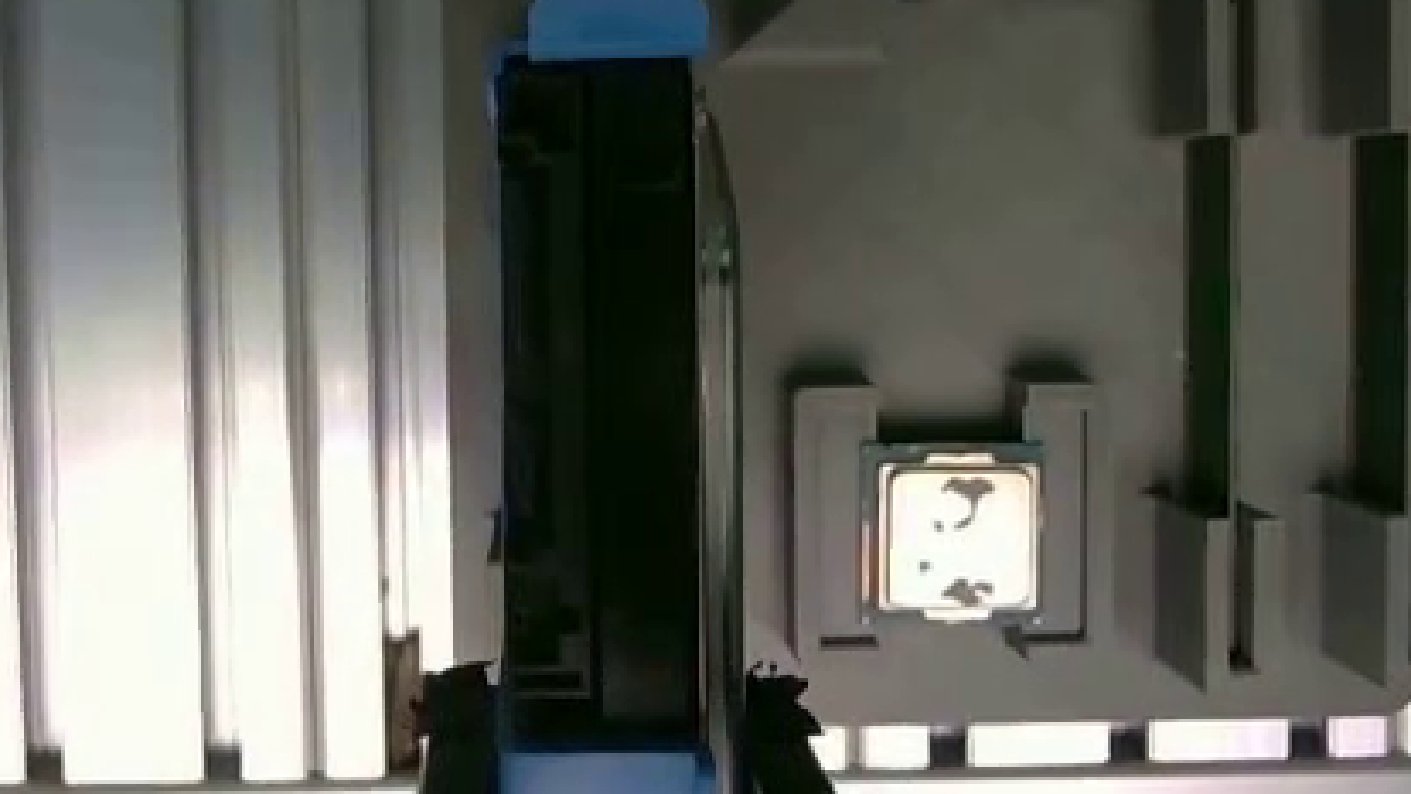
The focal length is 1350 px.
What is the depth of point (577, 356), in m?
0.132
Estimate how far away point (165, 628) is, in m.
0.295
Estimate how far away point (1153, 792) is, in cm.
29.5
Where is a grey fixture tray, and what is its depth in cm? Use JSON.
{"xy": [1085, 66], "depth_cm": 28.2}
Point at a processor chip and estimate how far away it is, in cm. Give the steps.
Location: (956, 536)
Edge pixels: (954, 451), (954, 621)
Size in the image = 621 - 451 = 170 px
Real size ~ 3.5 cm
Distance = focal length * real size / size in the image = 1350 * 3.5 / 170 = 27.8 cm
